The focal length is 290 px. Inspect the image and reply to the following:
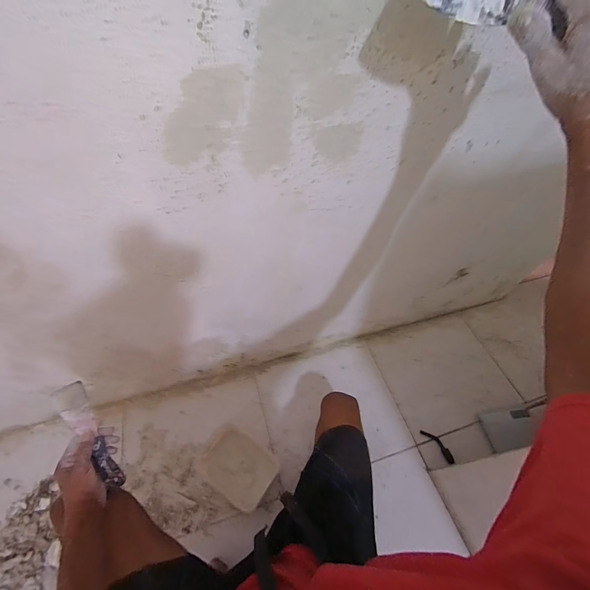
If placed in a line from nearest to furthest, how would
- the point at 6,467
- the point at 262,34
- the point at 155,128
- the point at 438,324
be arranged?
1. the point at 262,34
2. the point at 155,128
3. the point at 6,467
4. the point at 438,324

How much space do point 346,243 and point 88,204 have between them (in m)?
0.443

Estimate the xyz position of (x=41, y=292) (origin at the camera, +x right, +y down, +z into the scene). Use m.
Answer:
(-0.430, -0.004, 0.493)

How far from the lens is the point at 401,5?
1.045ft

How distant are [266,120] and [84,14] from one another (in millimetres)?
189

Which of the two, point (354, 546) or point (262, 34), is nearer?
point (262, 34)

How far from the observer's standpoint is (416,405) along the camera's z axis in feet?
3.076

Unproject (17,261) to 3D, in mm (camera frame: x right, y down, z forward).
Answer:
(-414, -50, 434)

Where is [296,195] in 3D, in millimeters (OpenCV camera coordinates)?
(3, -164, 479)

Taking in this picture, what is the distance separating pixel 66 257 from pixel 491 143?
73.5cm

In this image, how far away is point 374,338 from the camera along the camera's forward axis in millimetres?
1108

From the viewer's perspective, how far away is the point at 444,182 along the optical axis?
56.4 cm

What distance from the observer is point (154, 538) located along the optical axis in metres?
0.513

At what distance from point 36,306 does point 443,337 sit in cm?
111.2

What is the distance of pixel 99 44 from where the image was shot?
272 mm

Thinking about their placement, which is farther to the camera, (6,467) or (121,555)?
(6,467)

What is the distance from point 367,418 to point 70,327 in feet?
2.606

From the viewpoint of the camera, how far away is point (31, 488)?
2.515ft

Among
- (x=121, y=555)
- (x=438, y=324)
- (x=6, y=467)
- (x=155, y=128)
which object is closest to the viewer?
(x=155, y=128)

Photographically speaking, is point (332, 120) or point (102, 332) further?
point (102, 332)

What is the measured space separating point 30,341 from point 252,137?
613 mm

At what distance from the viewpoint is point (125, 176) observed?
38.0 cm

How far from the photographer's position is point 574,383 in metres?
0.247
